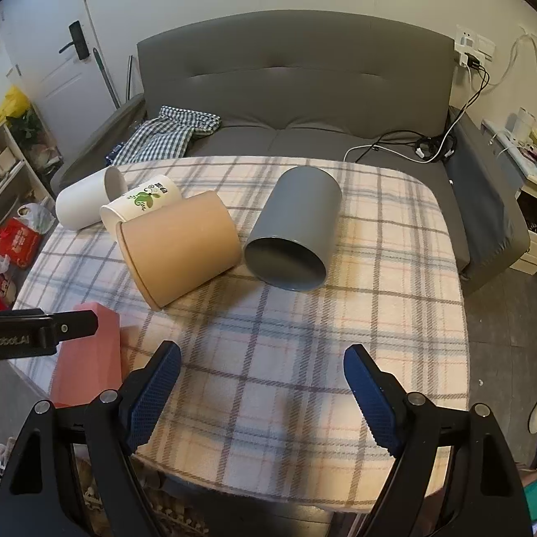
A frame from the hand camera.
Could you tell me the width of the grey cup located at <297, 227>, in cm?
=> 6.4
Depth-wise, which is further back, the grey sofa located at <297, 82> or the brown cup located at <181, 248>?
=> grey sofa
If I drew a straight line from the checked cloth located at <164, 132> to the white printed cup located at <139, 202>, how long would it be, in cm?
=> 70.9
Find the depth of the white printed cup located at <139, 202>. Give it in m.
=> 0.235
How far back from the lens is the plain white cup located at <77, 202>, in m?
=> 0.267
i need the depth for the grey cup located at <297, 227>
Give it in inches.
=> 7.0
